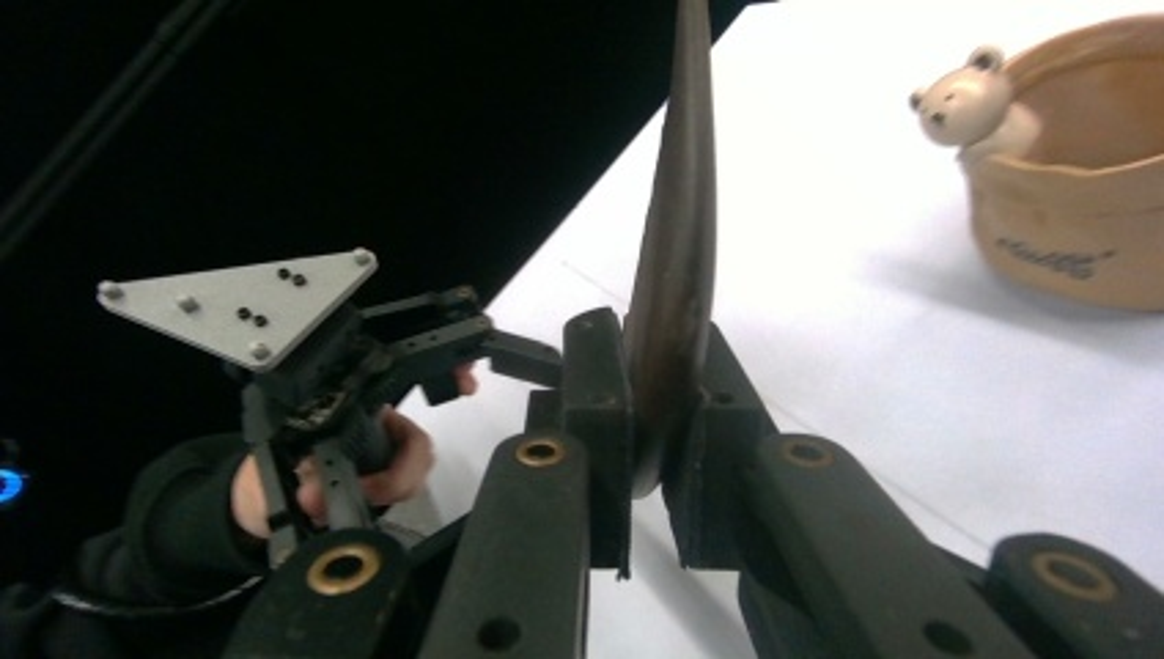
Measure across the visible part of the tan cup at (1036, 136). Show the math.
Actual size: about 9.0 cm
Endpoints: (1036, 45), (1036, 289)
Size in pixels = 289 - 45 = 244 px
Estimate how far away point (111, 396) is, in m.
1.02
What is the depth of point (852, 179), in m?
0.35
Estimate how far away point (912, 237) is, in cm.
29.8
